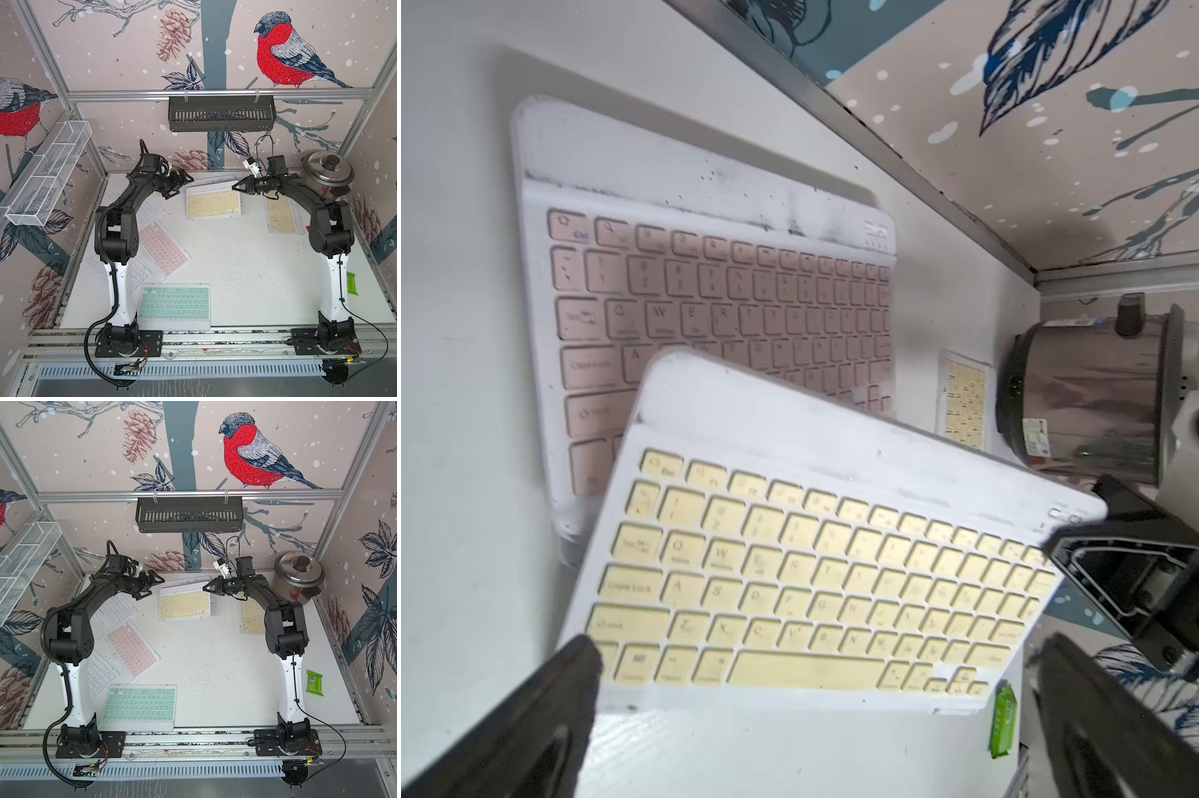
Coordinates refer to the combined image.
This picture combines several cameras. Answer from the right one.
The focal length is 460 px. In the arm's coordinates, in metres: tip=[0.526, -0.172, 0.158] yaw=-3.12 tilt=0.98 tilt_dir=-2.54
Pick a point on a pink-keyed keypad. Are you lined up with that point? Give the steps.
Pink-keyed keypad: at (718, 302)
Going straight down, the gripper lands at: (548, 535)
Offset right in the image ≈ 0.069 m
Offset up in the image ≈ 0.095 m
Image right, in the arm's axes = (cos(yaw), sin(yaw)) = (cos(-3.12), sin(-3.12)) = (-1.000, -0.022)
Image up, in the arm's axes = (-sin(yaw), cos(yaw)) = (0.022, -1.000)
Move = offset right × image right + offset up × image up = 0.069 × (-1.000, -0.022) + 0.095 × (0.022, -1.000) = (-0.067, -0.097) m
Goal = tip + move = (0.526, -0.172) + (-0.067, -0.097) = (0.459, -0.269) m
Distance to move = √((-0.067)² + (-0.097)²) = 0.118 m
Lined up (within 0.02 m)? 0.118 ≥ 0.02, so no
